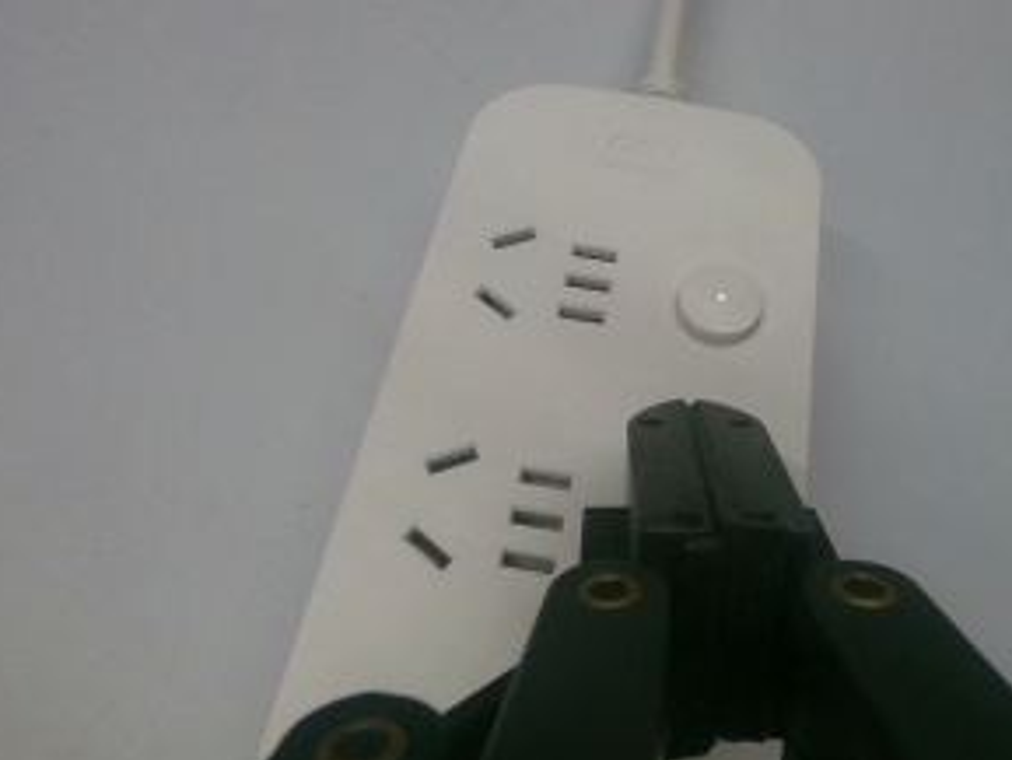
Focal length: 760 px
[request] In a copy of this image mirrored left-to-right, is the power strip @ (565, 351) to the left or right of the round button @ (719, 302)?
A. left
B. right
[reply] B.
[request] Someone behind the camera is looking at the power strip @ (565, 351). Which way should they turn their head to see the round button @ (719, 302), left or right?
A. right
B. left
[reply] A.
